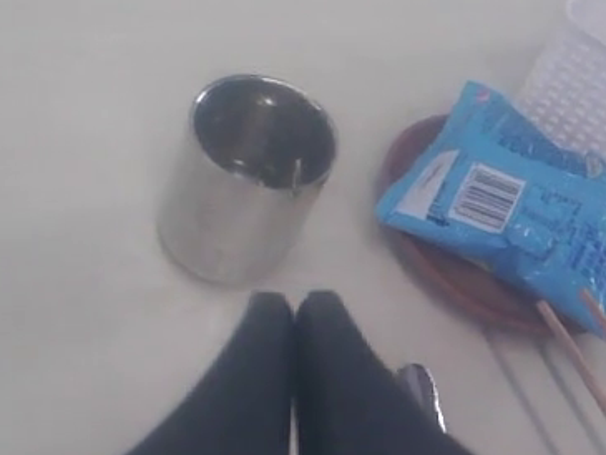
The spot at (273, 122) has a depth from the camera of 372 millimeters.
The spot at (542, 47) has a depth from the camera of 613 millimeters.
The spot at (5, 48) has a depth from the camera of 462 millimeters.
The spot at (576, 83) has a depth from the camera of 483 millimeters.
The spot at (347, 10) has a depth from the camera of 577 millimeters.
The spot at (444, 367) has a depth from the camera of 405 millimeters.
